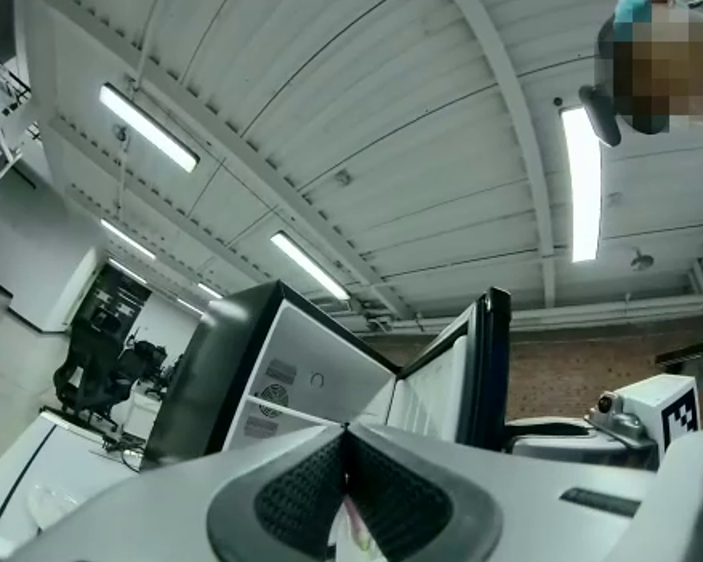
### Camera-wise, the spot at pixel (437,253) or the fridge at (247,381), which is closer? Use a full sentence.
Looking at the spot at pixel (437,253) and the fridge at (247,381), what sits nearer the lens is the fridge at (247,381).

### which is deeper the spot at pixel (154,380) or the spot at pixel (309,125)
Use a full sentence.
Out of the spot at pixel (154,380) and the spot at pixel (309,125), the one further from the camera is the spot at pixel (154,380).

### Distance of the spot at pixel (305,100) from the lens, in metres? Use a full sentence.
Along the camera's viewing axis, the spot at pixel (305,100) is 1.56 m out.

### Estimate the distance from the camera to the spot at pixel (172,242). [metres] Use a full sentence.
The distance from the camera to the spot at pixel (172,242) is 3.75 m.

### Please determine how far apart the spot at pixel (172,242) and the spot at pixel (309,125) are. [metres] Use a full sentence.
The spot at pixel (172,242) and the spot at pixel (309,125) sit about 3.55 m from each other.

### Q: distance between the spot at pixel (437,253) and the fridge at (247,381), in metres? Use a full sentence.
distance from the spot at pixel (437,253) to the fridge at (247,381) is roughly 2.52 m

